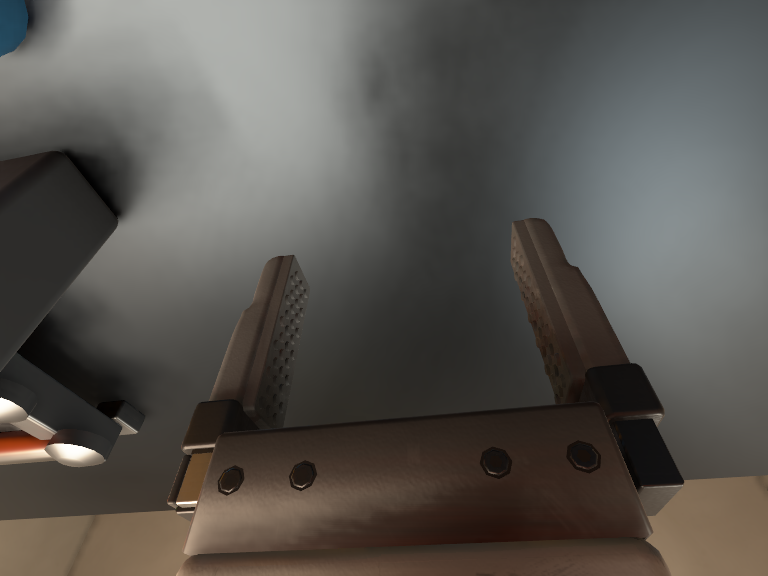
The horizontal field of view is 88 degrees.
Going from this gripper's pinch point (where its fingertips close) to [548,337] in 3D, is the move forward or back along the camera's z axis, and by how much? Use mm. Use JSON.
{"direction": "back", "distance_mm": 36}

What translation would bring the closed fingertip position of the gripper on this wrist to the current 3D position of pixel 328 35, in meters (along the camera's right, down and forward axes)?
(-0.030, -0.099, 0.040)

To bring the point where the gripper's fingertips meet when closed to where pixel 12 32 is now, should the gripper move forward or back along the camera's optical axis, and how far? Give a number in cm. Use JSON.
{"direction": "forward", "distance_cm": 3.2}

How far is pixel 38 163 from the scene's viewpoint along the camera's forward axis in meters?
0.193

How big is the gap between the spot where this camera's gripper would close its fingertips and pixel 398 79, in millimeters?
101

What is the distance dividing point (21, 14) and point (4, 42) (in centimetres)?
1.4

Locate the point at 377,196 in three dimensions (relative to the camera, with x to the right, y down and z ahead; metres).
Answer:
(-0.004, -0.052, 0.226)

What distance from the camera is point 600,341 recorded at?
8.4cm

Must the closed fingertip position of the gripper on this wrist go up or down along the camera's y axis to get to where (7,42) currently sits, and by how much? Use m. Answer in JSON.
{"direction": "up", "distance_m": 0.091}

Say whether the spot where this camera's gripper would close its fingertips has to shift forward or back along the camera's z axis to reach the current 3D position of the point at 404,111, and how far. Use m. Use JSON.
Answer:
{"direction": "forward", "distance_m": 0.063}

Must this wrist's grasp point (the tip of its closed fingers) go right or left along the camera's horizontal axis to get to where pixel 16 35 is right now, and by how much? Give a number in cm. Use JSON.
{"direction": "left", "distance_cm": 16.0}

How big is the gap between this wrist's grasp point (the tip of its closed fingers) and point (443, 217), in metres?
0.115

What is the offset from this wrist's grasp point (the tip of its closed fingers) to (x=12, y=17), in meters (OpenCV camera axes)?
(-0.155, -0.098, 0.028)

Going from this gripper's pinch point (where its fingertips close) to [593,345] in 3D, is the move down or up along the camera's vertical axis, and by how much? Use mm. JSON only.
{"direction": "down", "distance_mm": 22}

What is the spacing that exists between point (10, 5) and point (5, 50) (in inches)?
0.79

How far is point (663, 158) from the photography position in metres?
0.209

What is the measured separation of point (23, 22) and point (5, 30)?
0.011m

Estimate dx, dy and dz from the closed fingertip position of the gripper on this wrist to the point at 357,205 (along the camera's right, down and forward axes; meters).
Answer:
(-0.022, -0.038, 0.100)

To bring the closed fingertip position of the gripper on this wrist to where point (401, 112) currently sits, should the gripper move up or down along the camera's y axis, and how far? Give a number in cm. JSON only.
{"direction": "up", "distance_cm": 7.5}

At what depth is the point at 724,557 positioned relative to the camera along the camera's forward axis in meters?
1.907
